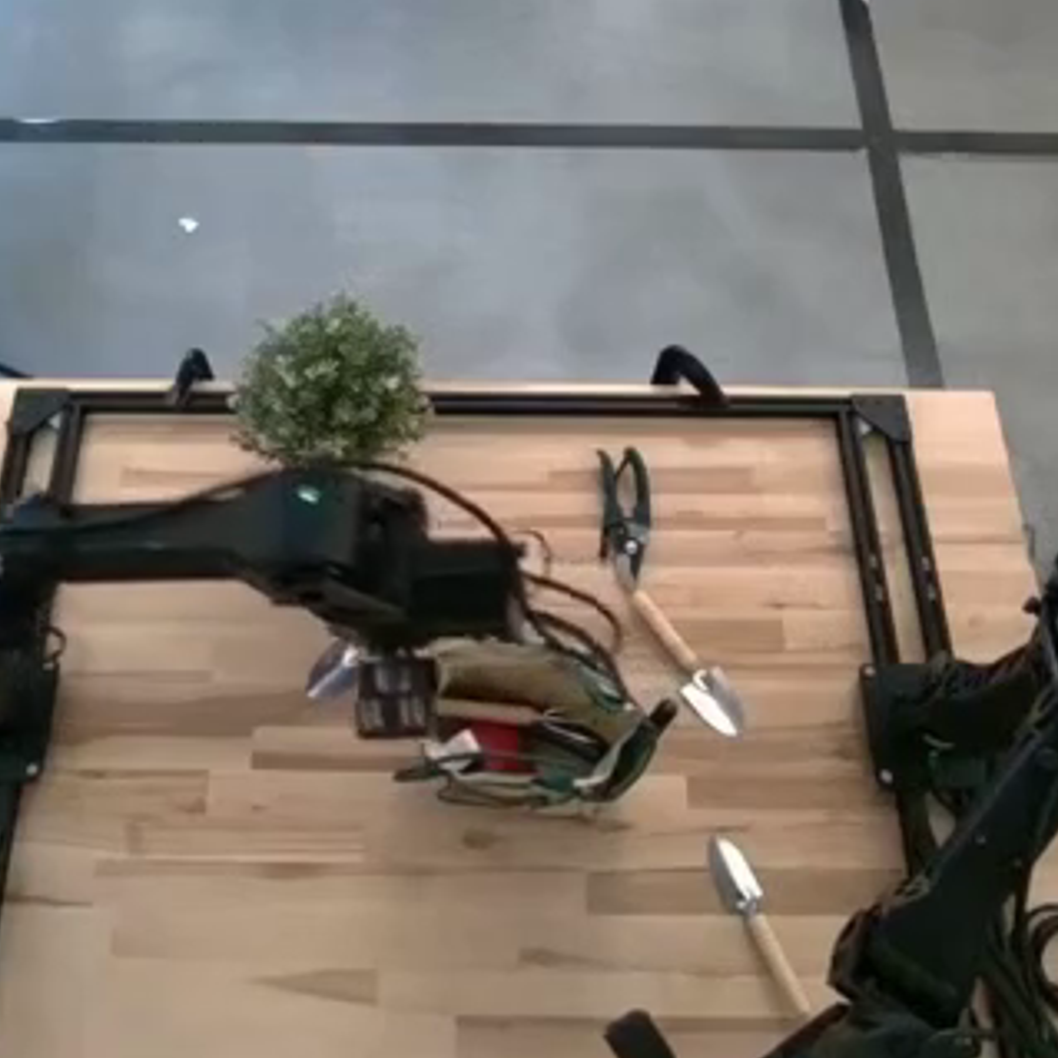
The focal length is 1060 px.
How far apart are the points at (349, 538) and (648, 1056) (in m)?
0.357
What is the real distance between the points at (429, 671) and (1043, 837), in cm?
40.1
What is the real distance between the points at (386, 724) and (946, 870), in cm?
36.4
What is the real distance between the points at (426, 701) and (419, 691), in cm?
0.9
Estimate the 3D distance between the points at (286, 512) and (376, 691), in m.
0.194
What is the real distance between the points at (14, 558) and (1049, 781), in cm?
62.6
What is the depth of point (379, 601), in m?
0.610
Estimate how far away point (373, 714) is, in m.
0.742
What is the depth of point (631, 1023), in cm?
64.2
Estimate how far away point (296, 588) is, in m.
0.590
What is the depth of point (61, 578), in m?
0.651
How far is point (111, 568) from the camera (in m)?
0.631
